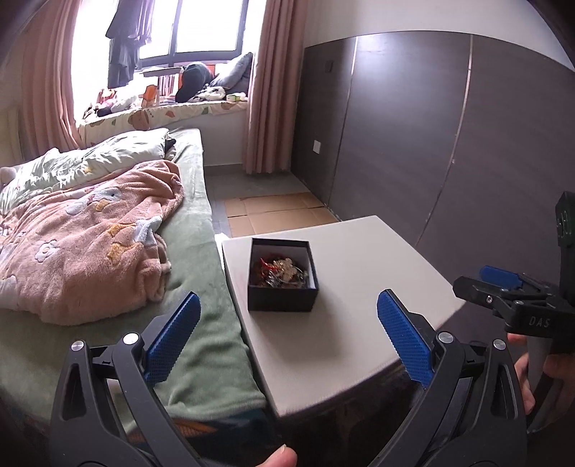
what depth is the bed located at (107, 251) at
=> Around 27.9 centimeters
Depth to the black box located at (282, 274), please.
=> Around 36.4 centimeters
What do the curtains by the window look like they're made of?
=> They look like they are made of fabric.
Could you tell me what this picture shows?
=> A bedroom with a rumpled bed on the left, a white table holding an open container of small items, and dark gripper parts in the foreground.
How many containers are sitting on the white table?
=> There is one container on the table.
